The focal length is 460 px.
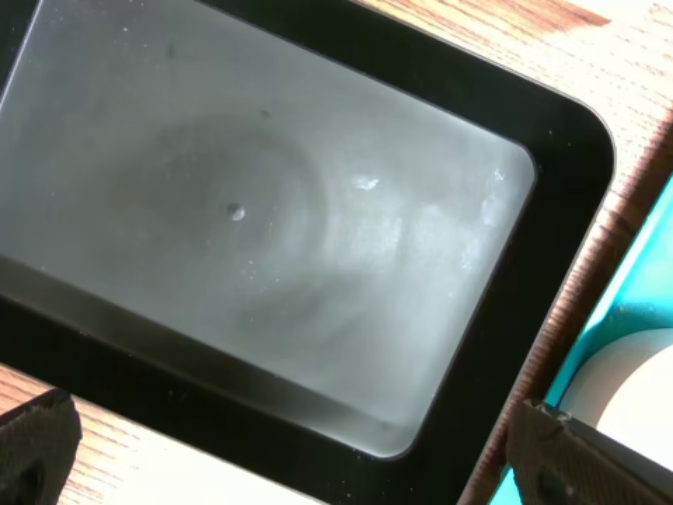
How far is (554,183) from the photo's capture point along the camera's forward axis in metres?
0.215

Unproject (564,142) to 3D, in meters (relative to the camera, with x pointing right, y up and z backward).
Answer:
(0.097, 0.047, -0.204)

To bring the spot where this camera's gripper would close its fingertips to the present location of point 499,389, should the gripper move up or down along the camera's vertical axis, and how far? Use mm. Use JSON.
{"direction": "down", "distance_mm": 22}

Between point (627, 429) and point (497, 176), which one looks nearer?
point (627, 429)

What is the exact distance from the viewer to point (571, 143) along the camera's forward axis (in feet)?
0.659

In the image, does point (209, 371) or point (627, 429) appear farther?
point (209, 371)

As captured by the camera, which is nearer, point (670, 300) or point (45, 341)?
point (45, 341)

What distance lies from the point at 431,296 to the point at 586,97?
12.0 cm

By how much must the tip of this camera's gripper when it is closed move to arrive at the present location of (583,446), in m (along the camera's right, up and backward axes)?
(0.049, 0.003, 0.019)

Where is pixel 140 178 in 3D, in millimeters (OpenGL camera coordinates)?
(-95, 36, -214)

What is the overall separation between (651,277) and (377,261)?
131 mm

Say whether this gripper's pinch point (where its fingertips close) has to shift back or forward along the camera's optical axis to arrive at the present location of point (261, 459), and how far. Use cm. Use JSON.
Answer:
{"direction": "forward", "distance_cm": 9.5}

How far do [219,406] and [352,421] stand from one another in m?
0.066

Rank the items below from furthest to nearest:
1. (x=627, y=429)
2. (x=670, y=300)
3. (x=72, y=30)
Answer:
(x=670, y=300)
(x=72, y=30)
(x=627, y=429)

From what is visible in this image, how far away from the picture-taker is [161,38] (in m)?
0.211

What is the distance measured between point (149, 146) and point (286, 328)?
0.365 feet

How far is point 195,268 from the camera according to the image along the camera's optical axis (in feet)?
0.715

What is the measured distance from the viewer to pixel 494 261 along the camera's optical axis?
228 millimetres

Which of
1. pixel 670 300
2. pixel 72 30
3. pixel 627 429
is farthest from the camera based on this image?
pixel 670 300

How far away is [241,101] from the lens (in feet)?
0.707

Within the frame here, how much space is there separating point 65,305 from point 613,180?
24.8cm

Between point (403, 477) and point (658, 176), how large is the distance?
0.618 feet

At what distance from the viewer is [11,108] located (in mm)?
208

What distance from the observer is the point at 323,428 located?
226mm

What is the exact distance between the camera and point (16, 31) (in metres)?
0.202

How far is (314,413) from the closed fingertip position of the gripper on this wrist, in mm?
139

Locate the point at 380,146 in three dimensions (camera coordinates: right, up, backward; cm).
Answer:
(2.1, 5.1, -22.1)
